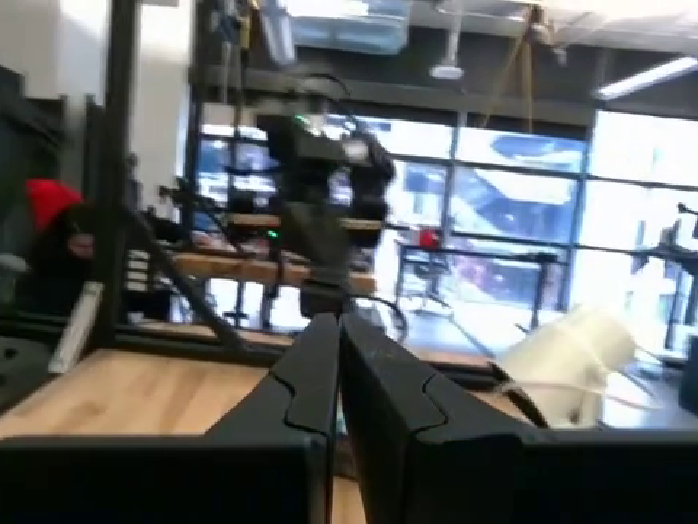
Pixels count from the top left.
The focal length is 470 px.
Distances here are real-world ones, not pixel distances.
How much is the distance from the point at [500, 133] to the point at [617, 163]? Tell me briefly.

About 1.0 meters.

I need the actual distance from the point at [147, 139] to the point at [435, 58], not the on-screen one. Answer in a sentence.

It's about 2.4 meters.

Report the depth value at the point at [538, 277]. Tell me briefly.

About 4.3 meters.

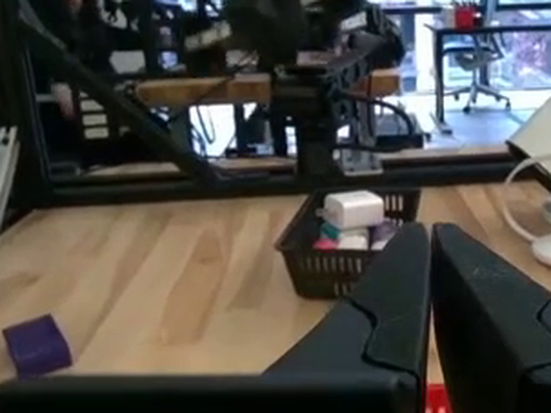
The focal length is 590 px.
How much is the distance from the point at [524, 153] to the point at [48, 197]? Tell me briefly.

About 0.6 meters.

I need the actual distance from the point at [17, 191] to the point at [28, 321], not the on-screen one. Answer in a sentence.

It's about 0.3 meters.

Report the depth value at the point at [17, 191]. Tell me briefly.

About 0.8 meters.

